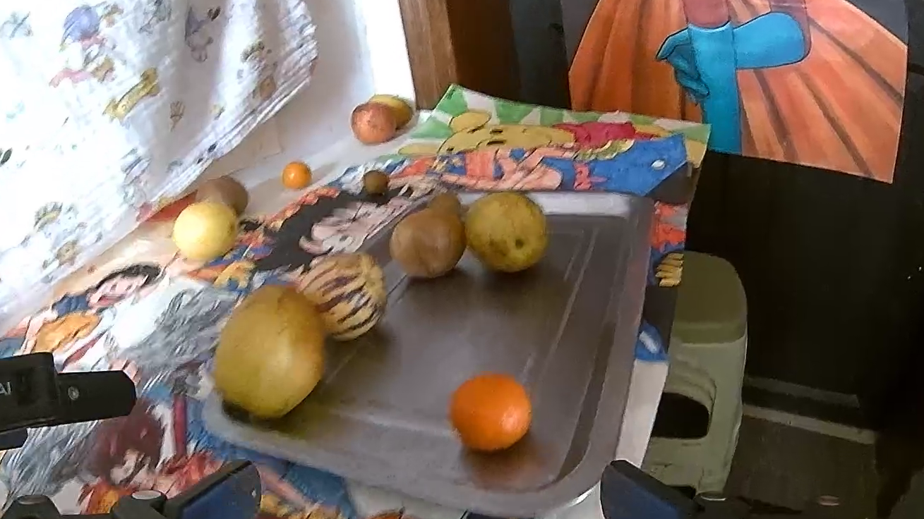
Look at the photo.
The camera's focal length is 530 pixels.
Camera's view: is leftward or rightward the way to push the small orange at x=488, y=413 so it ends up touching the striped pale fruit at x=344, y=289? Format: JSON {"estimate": "leftward"}
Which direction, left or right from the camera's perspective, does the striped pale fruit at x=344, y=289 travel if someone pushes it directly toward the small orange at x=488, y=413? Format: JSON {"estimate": "right"}
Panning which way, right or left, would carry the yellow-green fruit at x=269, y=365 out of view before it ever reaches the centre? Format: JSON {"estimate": "right"}
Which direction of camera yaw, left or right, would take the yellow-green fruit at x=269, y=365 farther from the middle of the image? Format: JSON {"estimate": "right"}
